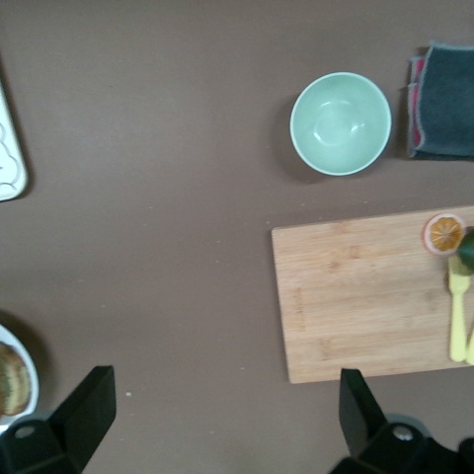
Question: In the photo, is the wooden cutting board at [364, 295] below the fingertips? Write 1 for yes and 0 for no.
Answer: 0

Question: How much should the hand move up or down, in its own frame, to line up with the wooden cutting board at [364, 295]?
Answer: 6.5 cm down

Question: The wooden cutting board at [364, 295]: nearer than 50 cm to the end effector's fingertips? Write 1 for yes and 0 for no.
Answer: 1

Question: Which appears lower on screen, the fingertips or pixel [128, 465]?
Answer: pixel [128, 465]

